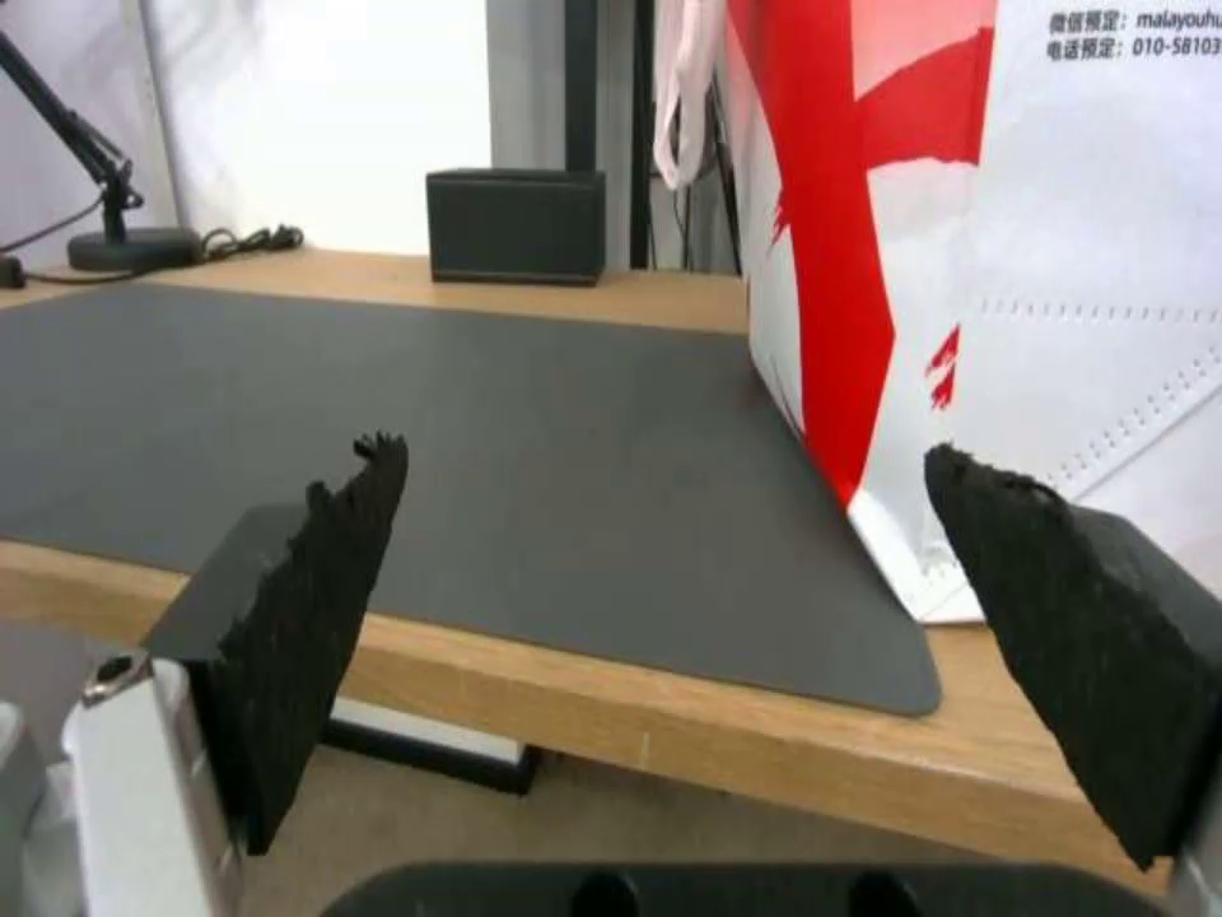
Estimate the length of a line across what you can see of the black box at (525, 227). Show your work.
Real size ≈ 20.5 cm
Edges: (429, 227), (603, 227)
Size in the image = 603 − 429 = 174 px
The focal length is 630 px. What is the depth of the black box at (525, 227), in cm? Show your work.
Distance from the camera = focal length × real size ÷ size in the image = 630 × 20.5 ÷ 174 = 74.2 cm
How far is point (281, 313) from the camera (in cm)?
61.8
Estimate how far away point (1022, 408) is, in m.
0.218
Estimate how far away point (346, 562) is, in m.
0.099
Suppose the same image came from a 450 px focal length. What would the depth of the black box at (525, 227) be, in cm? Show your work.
Distance from the camera = focal length × real size ÷ size in the image = 450 × 20.5 ÷ 174 = 53.0 cm
